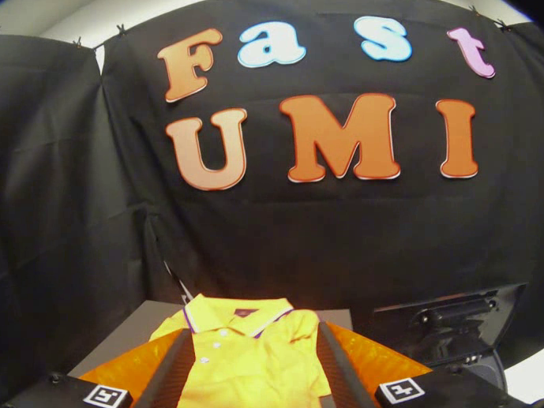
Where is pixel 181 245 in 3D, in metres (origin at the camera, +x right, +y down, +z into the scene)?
(-0.409, 0.210, 1.113)

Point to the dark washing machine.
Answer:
(453, 328)

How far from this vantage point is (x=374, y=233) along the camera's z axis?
85.5 cm

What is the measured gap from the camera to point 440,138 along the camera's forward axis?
0.707 metres

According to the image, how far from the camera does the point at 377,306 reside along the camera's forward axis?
3.095ft

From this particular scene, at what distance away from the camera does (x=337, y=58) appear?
2.367 feet

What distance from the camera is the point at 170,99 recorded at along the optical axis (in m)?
0.887

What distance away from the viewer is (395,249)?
84.9 centimetres

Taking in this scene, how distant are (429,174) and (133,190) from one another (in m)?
1.143

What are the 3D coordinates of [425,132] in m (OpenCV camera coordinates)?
(0.508, -0.281, 0.717)

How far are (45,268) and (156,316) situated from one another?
1.841 ft

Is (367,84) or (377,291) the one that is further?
(377,291)

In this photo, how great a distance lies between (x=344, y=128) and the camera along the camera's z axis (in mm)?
782

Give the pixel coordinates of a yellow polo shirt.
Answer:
(248,391)

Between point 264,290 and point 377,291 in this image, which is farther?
point 264,290

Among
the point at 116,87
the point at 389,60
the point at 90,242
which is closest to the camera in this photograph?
the point at 389,60

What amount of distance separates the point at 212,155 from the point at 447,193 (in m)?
0.853

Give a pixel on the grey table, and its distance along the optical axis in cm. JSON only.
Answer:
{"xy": [121, 344], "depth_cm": 30.2}

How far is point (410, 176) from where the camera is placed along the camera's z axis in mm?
770

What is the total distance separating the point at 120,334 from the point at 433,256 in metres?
0.991
